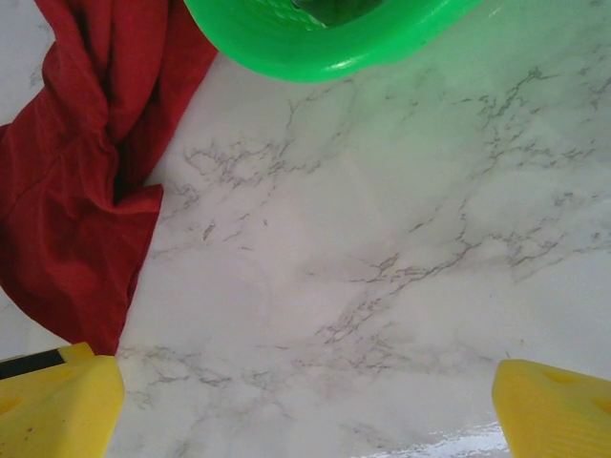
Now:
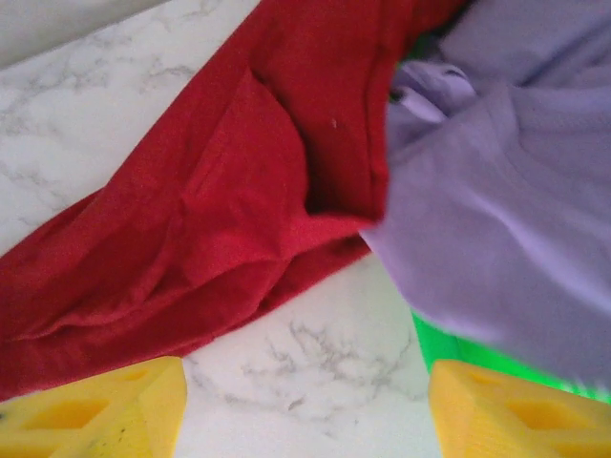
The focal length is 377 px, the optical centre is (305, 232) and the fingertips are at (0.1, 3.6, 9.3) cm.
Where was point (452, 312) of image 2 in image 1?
out of view
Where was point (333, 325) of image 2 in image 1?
[219, 134]
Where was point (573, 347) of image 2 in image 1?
out of view
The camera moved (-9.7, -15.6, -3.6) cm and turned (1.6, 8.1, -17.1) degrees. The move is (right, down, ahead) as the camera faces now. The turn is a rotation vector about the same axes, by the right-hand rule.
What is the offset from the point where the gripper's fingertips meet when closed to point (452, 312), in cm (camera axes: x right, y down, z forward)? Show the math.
In image 1: out of view, so can't triangulate
Depth by eye: about 17.6 cm
Right of the camera = (x - centre x) * depth / focal length = (452 - 305) * 17.6 / 377 = 6.9 cm
Down from the camera = (y - centre y) * depth / focal length = (312 - 232) * 17.6 / 377 = 3.7 cm
From the fingertips = (right, down, depth) - fingertips = (6.9, 3.7, 17.6) - (0.1, 3.6, 9.3) = (6.8, 0.1, 8.3) cm
Between the fingers? no
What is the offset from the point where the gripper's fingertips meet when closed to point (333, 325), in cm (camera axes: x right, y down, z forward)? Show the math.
In image 1: (219, 134)
Lens distortion: small
With the camera's turn undone = (219, 134) rotated by (-1.6, -8.1, 17.1) degrees = (195, 112)
Parallax in y = 112 - 325 = -213 px
Pixels from centre = 112 - 232 = -120 px
Depth = (focal length * move down - pixels from centre * move ahead) / parallax = (377 * (-15.6) - (-120) * (-3.6)) / (-213) = (-5881.2 - 432) / (-213) = -6313.2 / (-213) = 29.6 cm
Right of the camera = (x - centre x) * depth / focal length = (333 - 305) * 29.6 / 377 = 2.2 cm
Down from the camera = (y - centre y) * depth / focal length = (325 - 232) * 29.6 / 377 = 7.3 cm
From the fingertips = (right, down, depth) - fingertips = (2.2, 7.3, 29.6) - (0.1, 3.6, 9.3) = (2.1, 3.7, 20.3) cm
Between the fingers? no
